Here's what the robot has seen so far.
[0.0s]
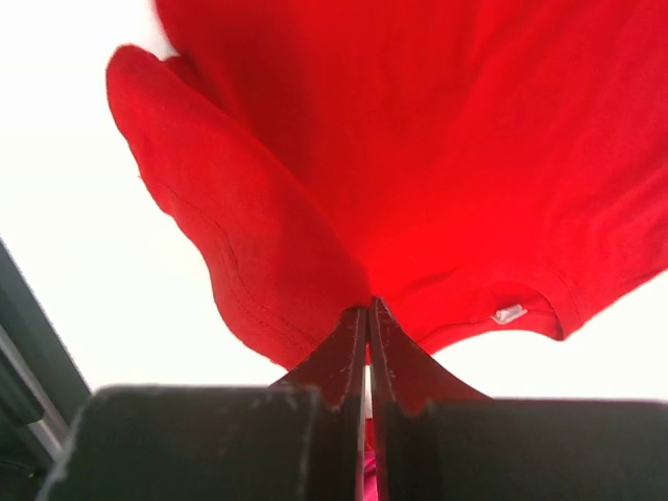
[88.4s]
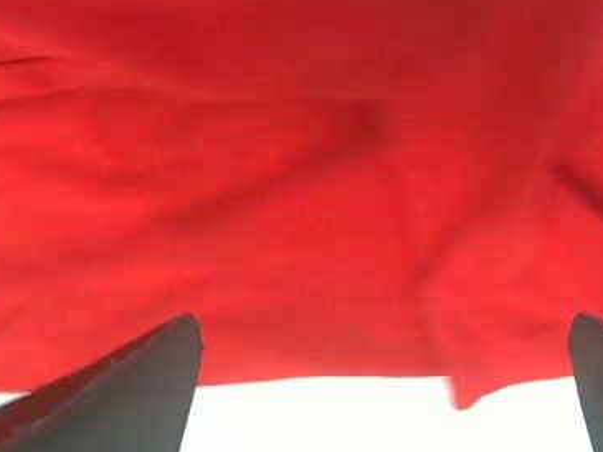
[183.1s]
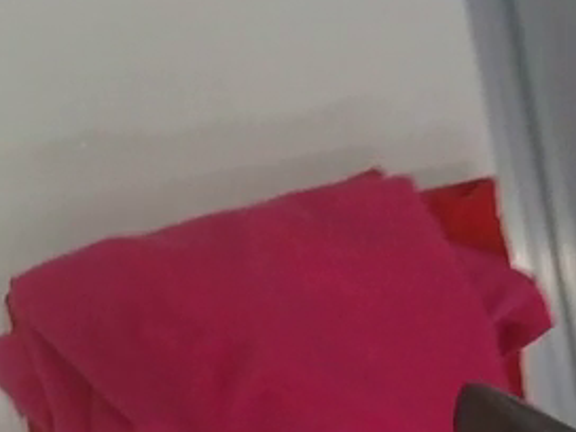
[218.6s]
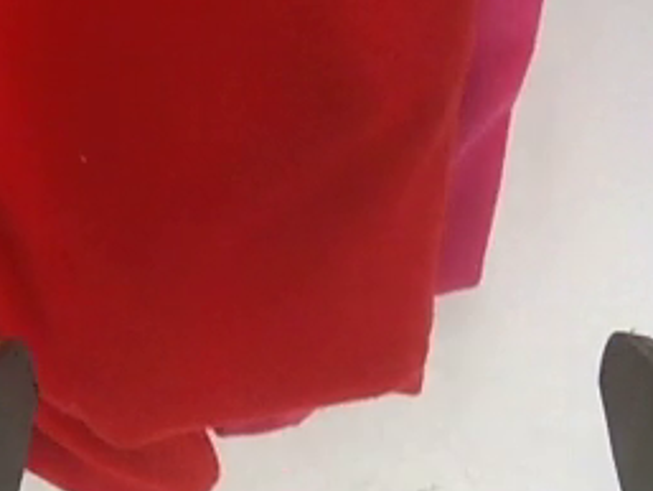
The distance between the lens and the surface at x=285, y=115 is 0.21 m.
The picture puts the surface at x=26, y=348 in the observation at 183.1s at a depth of 0.29 m.
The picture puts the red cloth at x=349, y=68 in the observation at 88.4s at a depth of 0.19 m.
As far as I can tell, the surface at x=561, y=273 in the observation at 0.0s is 0.36 m from the camera.
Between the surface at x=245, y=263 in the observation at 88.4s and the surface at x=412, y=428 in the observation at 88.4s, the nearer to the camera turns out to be the surface at x=245, y=263 in the observation at 88.4s.
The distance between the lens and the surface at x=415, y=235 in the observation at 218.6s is 0.22 m.
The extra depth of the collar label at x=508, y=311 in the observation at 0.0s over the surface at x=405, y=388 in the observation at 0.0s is 0.30 m.
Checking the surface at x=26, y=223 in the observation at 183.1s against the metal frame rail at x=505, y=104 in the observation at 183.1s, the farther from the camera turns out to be the metal frame rail at x=505, y=104 in the observation at 183.1s.
